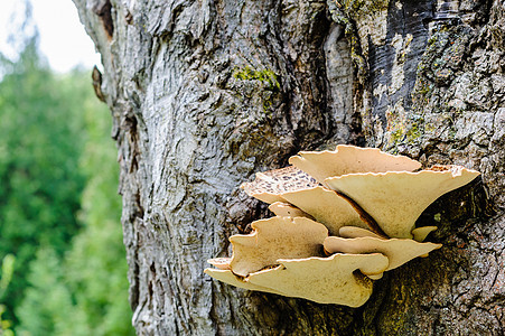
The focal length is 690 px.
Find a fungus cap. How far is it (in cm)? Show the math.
Position in the image: (400, 194)
Endpoints: (329, 187), (478, 174)
Span in pixels = √((478 - 329)² + (187 - 174)²) = 150 px
Real span ≈ 18.0 cm
Depth = focal length × real span / span in pixels = 690 × 18.0 / 150 = 82.8 cm
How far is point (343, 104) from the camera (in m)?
1.088
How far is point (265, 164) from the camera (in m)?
1.060
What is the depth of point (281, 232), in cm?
87.4
